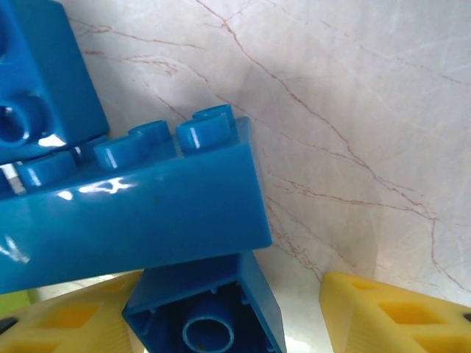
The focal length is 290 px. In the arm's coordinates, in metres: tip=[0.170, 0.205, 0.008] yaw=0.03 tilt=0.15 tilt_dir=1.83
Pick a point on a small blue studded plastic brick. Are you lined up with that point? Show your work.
Small blue studded plastic brick: pixel (207, 317)
Going straight down, the gripper lands at: (236, 286)
Gap right in the picture ~ -0.006 m
Gap up in the picture ~ 0.010 m (as if seen from straight overhead; perspective puts the point's pixel below the landing spot)
Picture right, in the arm's axes = (cos(yaw), sin(yaw)) = (cos(0.03), sin(0.03)) = (1.000, 0.030)
Picture up, in the arm's axes = (-sin(yaw), cos(yaw)) = (-0.030, 1.000)
Move = gap right * picture right + gap up * picture up = -0.006 * (1.000, 0.030) + 0.010 * (-0.030, 1.000) = (-0.006, 0.010) m
New position = tip + move = (0.170, 0.205) + (-0.006, 0.010) = (0.164, 0.215) m
Distance to move = sqrt((-0.006)**2 + 0.010**2) = 0.012 m
Lined up (within 0.02 m)? 0.012 < 0.02, so yes
